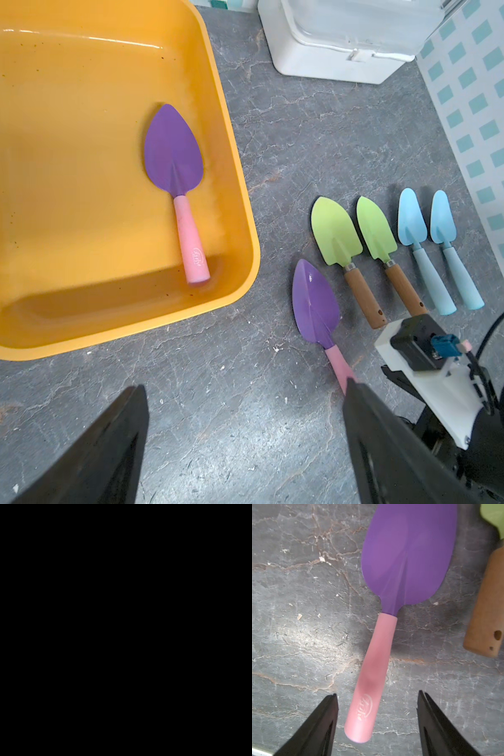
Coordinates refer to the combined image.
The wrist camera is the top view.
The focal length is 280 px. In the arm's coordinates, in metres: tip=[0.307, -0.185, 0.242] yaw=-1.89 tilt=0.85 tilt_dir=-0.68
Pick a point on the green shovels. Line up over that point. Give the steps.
Green shovels: at (336, 234)
Spot straight below the gripper: (161, 360)
Gap right in the image ≈ 0.243 m
Gap up in the image ≈ 0.161 m
Image right, in the arm's axes = (cos(yaw), sin(yaw)) = (cos(-1.89), sin(-1.89)) = (-0.314, -0.949)
Image up, in the arm's axes = (-sin(yaw), cos(yaw)) = (0.949, -0.314)
Move = gap right * image right + gap up * image up = 0.243 * (-0.314, -0.949) + 0.161 * (0.949, -0.314) = (0.076, -0.281) m
Target = tip + move = (0.307, -0.185) + (0.076, -0.281) = (0.383, -0.466) m
Length of the move = sqrt(0.076^2 + (-0.281)^2) = 0.291 m
Lined up already (within 0.02 m)? 0.291 >= 0.02, so no
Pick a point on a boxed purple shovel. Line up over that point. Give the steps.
Boxed purple shovel: at (175, 153)
Spot straight below the gripper: (161, 360)
Gap right in the image ≈ -0.004 m
Gap up in the image ≈ 0.227 m
Image right, in the arm's axes = (cos(yaw), sin(yaw)) = (cos(-1.89), sin(-1.89)) = (-0.314, -0.949)
Image up, in the arm's axes = (-sin(yaw), cos(yaw)) = (0.949, -0.314)
Move = gap right * image right + gap up * image up = -0.004 * (-0.314, -0.949) + 0.227 * (0.949, -0.314) = (0.217, -0.067) m
Target = tip + move = (0.307, -0.185) + (0.217, -0.067) = (0.524, -0.252) m
Length of the move = sqrt(0.217^2 + (-0.067)^2) = 0.227 m
Lined up already (within 0.02 m)? 0.227 >= 0.02, so no
